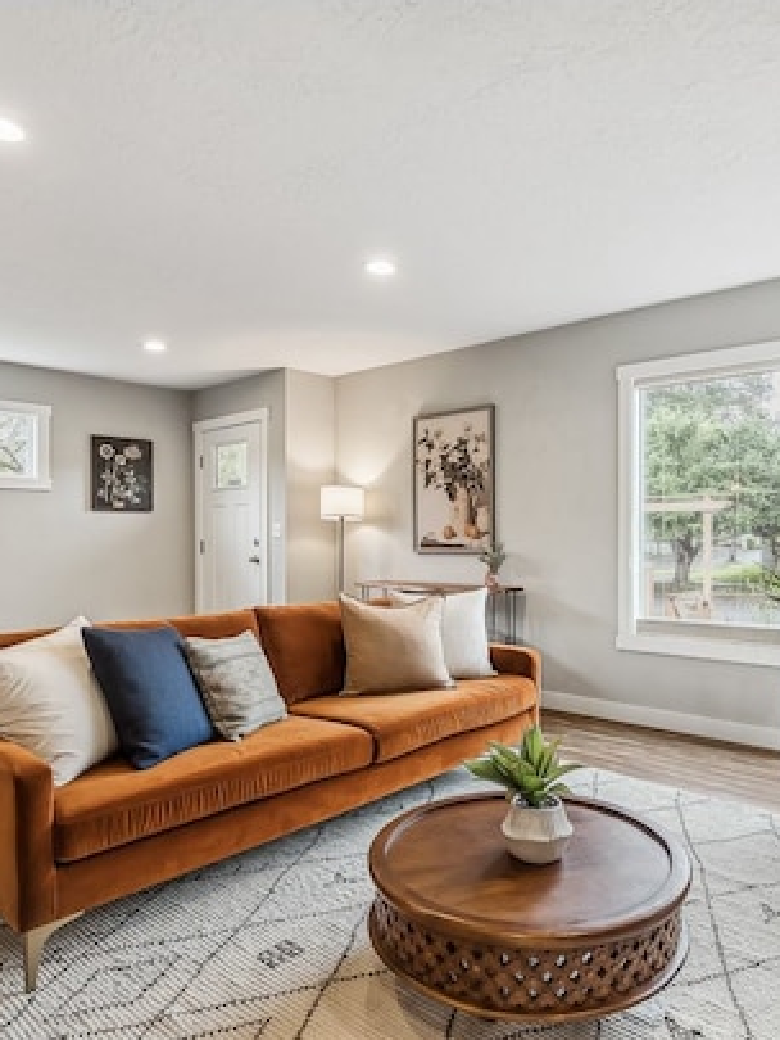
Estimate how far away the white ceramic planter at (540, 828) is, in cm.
180.5
